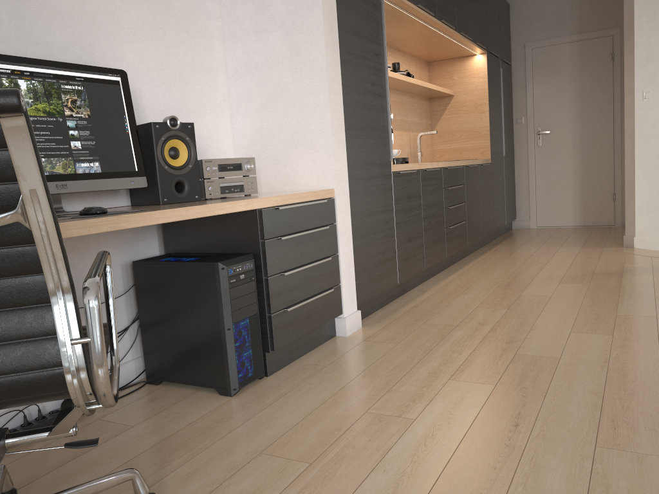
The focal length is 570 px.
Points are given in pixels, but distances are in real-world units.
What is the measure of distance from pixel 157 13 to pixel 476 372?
6.88 ft

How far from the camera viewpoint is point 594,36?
6.19 meters

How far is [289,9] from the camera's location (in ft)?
9.13

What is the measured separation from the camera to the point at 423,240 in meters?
3.96

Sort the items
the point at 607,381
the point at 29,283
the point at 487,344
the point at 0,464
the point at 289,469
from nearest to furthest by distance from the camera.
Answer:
the point at 29,283 < the point at 289,469 < the point at 0,464 < the point at 607,381 < the point at 487,344

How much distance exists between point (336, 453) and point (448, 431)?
1.18ft

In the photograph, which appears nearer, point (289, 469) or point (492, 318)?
point (289, 469)

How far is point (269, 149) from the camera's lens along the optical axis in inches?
117

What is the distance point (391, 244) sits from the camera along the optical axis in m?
3.45

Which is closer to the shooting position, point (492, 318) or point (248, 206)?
point (248, 206)

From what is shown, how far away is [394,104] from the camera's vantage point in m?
5.06

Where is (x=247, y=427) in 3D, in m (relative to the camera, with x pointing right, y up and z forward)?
(-0.28, -0.61, 1.92)

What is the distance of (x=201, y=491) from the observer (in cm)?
154

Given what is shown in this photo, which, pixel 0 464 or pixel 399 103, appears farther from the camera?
pixel 399 103

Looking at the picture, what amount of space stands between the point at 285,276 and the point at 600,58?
5.36 metres

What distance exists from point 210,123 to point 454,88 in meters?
3.56

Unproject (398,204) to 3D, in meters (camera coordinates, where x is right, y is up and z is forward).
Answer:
(0.43, 0.26, 3.54)

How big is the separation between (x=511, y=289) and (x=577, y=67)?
12.6 ft

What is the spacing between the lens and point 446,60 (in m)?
5.77

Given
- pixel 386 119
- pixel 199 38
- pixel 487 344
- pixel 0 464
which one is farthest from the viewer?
pixel 386 119

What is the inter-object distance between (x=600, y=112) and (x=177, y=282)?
563 centimetres

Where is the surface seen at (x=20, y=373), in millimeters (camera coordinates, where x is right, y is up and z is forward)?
(-559, -229, 1034)

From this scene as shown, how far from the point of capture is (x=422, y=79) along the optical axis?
224 inches
